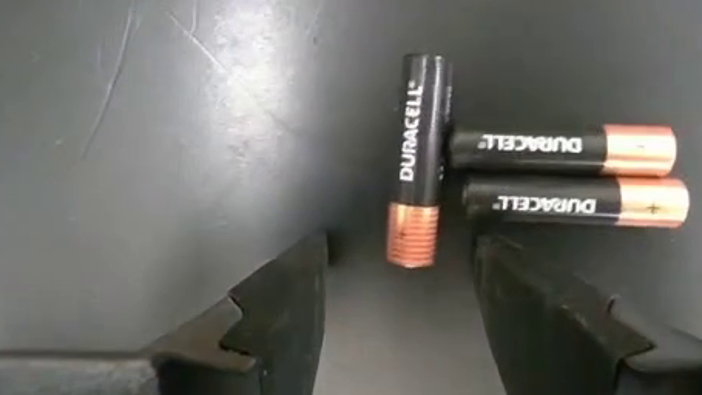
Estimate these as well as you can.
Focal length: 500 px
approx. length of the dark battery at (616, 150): 2.0 inches
